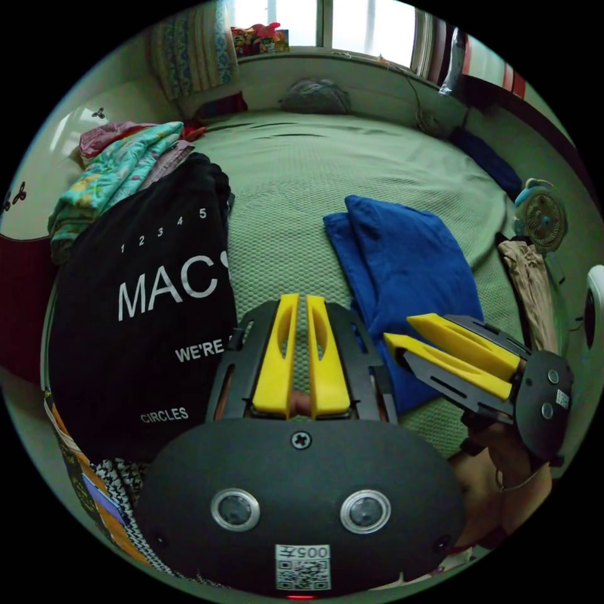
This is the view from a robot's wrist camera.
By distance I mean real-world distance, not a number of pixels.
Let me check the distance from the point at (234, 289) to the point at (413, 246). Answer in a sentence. As the crow flies, the point at (234, 289) to the point at (413, 246) is 334 mm.
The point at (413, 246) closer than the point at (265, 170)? yes
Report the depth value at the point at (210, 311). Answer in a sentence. Relative to the camera, the point at (210, 311) sits at a depth of 189 mm.
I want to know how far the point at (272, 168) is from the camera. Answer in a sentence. The photo places the point at (272, 168) at a depth of 424 mm.
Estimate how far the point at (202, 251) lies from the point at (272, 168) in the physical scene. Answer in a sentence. The point at (272, 168) and the point at (202, 251) sit about 415 mm from each other.
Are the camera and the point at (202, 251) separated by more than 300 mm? no
